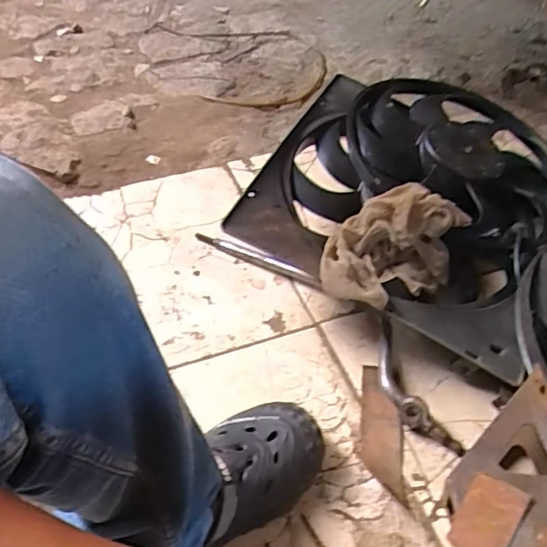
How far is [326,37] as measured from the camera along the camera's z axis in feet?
3.929

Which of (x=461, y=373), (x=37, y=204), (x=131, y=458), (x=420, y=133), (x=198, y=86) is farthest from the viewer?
(x=198, y=86)

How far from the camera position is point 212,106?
1066 mm

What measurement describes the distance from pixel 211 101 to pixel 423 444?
0.757m

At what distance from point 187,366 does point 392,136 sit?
45.5 centimetres

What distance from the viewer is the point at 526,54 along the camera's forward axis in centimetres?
111.3

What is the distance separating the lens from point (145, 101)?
107.9 cm

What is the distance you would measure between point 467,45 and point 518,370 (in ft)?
2.562

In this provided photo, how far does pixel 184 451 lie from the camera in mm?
386

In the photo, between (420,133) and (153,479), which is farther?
(420,133)

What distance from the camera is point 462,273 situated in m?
0.795

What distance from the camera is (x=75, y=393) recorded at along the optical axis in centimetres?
28.2

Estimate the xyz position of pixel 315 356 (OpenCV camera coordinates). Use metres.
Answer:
(0.055, 0.108, 0.713)

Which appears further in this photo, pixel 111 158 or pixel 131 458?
pixel 111 158

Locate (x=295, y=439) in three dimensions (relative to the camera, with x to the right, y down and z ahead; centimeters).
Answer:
(2.3, 17.6, 57.9)

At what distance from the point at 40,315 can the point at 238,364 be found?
1.580 feet

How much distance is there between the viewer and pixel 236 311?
76.0 centimetres

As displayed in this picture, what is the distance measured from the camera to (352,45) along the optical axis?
1.190 metres

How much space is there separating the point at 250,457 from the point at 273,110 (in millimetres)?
718

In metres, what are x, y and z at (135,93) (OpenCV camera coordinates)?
(-0.277, -0.361, 1.095)

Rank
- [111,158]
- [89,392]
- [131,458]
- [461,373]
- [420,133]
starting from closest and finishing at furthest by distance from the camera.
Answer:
[89,392] → [131,458] → [461,373] → [420,133] → [111,158]

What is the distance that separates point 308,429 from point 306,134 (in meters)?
0.443

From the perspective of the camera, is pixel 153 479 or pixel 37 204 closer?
pixel 37 204
